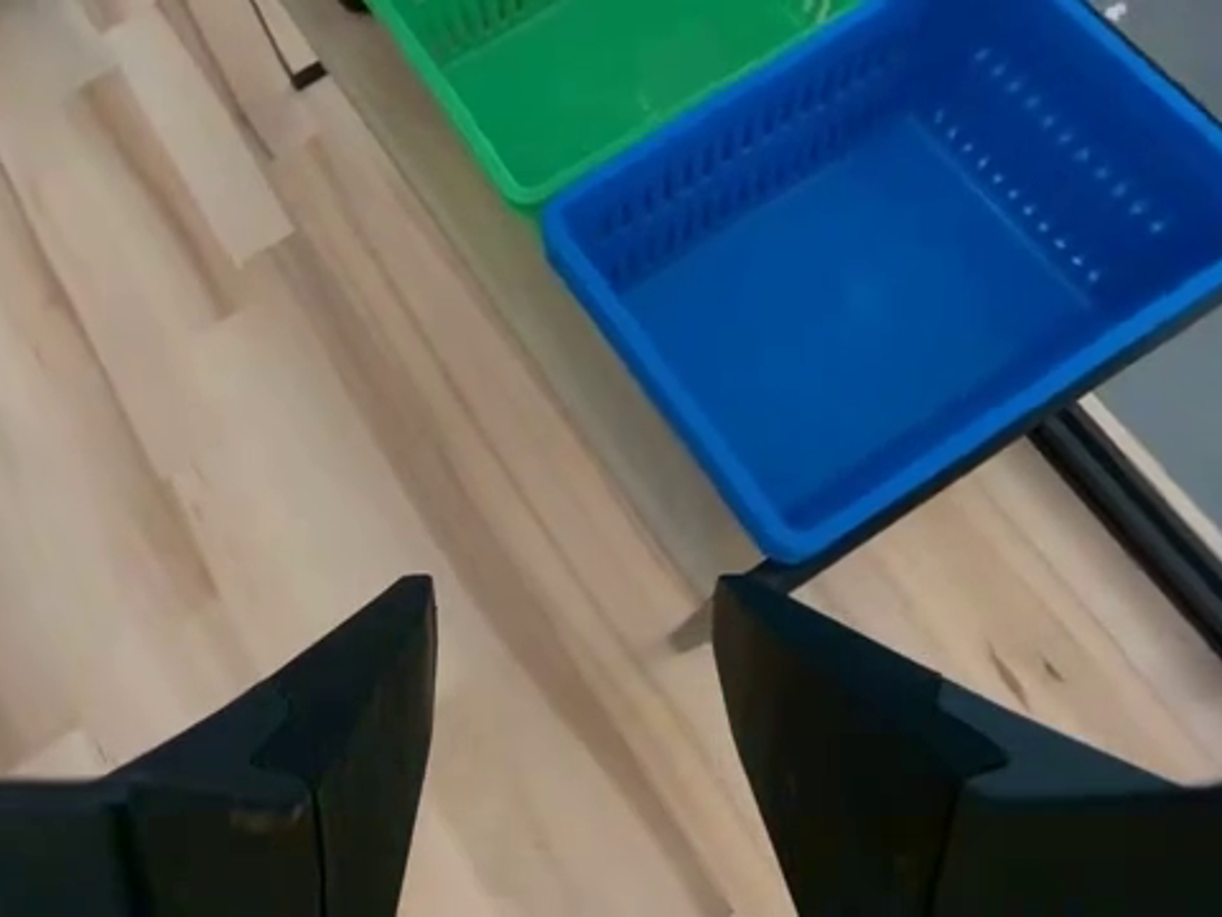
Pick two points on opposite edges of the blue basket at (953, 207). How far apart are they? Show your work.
Real size ≈ 15.6 cm
Opposite edges: (656, 399), (1159, 75)
Apparent size = sqrt((1159 - 656)^2 + (399 - 75)^2) = 598 px
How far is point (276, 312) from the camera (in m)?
0.472
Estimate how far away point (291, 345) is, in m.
0.465
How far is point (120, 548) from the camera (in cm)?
44.4
